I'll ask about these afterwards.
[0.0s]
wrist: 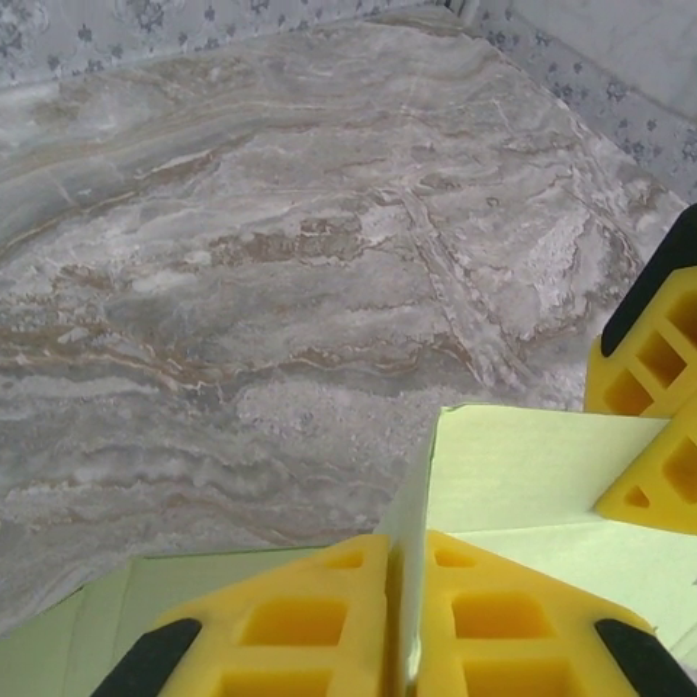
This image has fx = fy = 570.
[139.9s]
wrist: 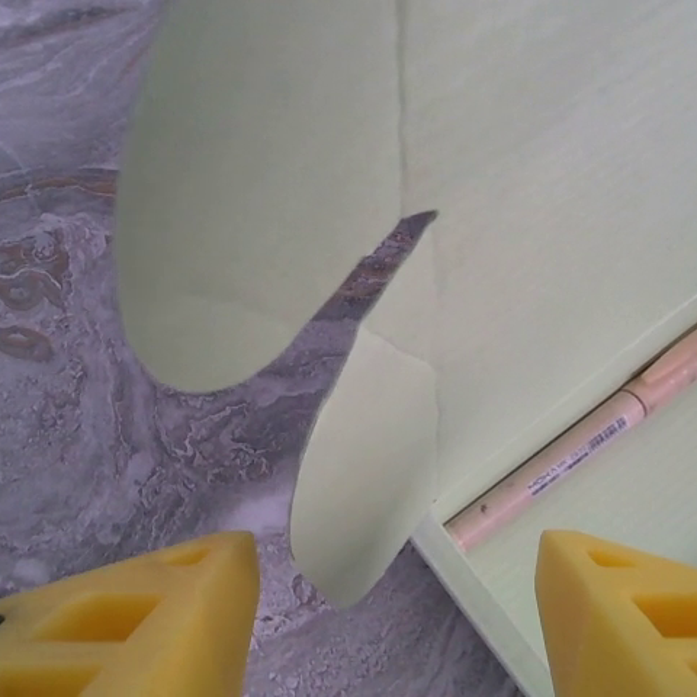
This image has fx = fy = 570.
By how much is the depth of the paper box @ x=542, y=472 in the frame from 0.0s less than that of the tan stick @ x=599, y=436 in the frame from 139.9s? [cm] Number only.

7.9

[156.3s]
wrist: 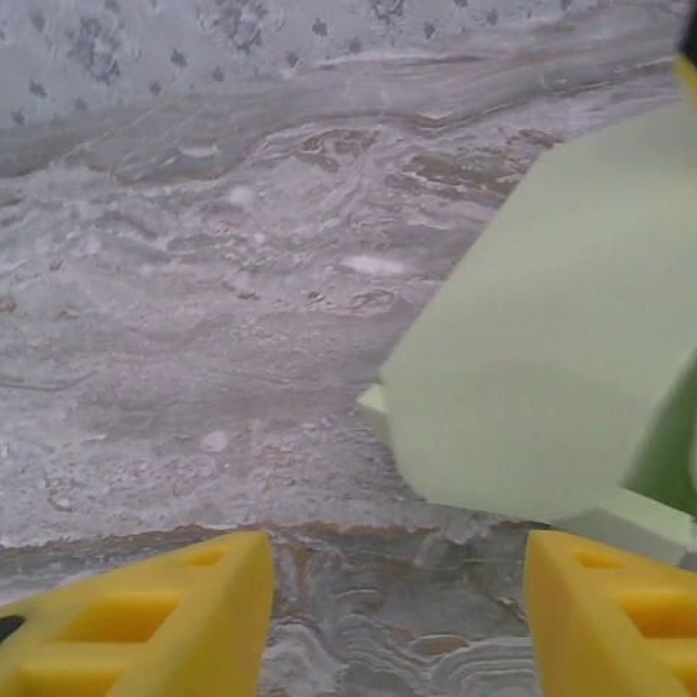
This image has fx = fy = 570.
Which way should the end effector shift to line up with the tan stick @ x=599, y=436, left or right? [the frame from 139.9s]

right

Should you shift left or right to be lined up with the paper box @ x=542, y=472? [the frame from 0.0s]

right

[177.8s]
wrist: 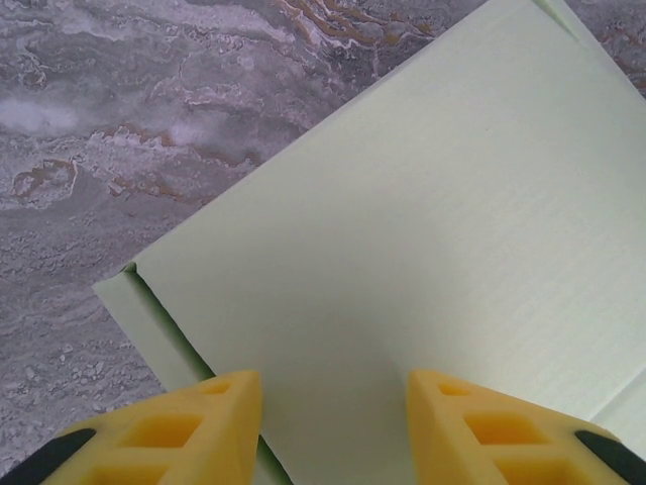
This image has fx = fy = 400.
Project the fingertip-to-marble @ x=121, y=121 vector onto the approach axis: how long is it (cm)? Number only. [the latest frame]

8.2

